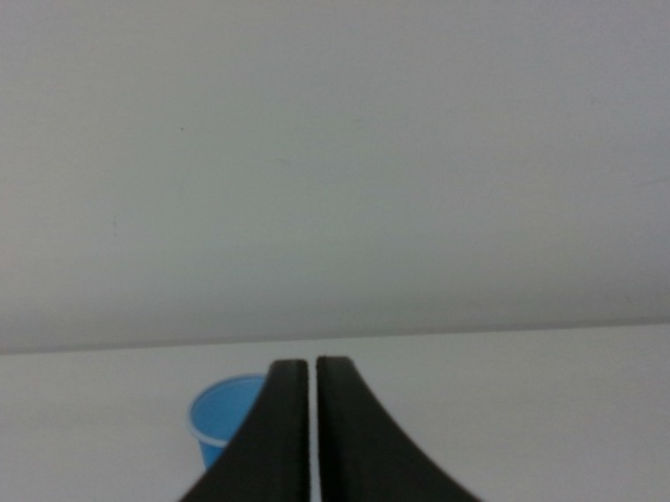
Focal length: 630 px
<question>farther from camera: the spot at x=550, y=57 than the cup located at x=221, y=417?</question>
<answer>Yes</answer>
